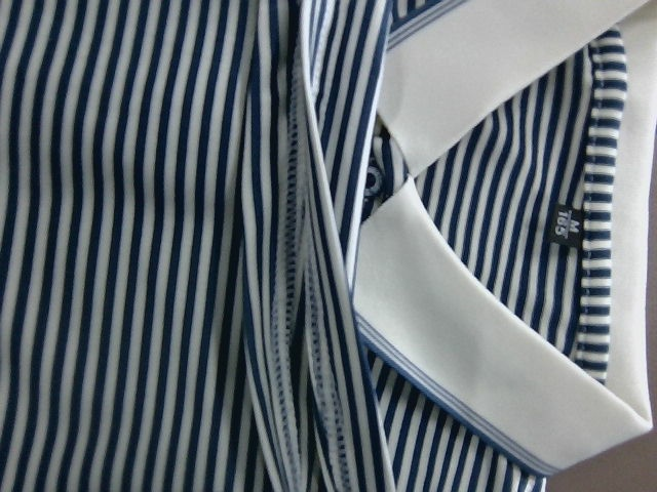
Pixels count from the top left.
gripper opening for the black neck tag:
1.2 cm
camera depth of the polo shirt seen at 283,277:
15.0 cm
